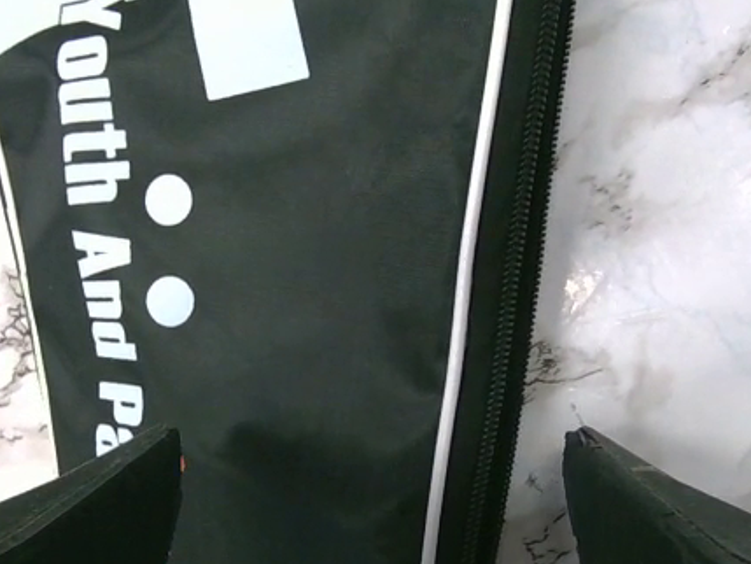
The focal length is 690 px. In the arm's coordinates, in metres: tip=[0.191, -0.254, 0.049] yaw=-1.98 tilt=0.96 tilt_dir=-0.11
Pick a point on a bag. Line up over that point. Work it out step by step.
Bag: at (270, 141)
Going straight down, the gripper lands at: (382, 442)
Gap right in the picture ~ -0.023 m
Gap up in the picture ~ 0.068 m
Picture right, in the arm's axes = (cos(yaw), sin(yaw)) = (cos(-1.98), sin(-1.98)) = (-0.398, -0.917)
Picture up, in the arm's axes = (-sin(yaw), cos(yaw)) = (0.917, -0.398)
Move = gap right * picture right + gap up * picture up = -0.023 * (-0.398, -0.917) + 0.068 * (0.917, -0.398) = (0.072, -0.006) m
Target = tip + move = (0.191, -0.254) + (0.072, -0.006) = (0.263, -0.260) m
Distance to move = sqrt(0.072**2 + (-0.006)**2) = 0.072 m
Already lined up (within 0.02 m)? 0.072 >= 0.02, so no
